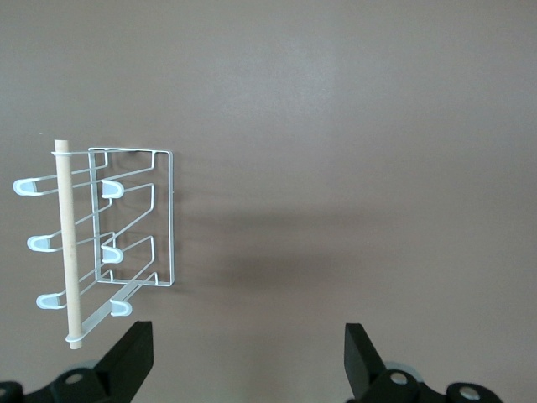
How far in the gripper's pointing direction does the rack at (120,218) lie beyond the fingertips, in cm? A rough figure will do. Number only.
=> 38
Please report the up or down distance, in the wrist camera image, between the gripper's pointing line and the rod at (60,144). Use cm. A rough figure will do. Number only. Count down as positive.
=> -11
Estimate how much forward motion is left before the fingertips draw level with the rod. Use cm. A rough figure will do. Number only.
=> 18
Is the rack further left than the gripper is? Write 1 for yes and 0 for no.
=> 1
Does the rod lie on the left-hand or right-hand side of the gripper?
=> left
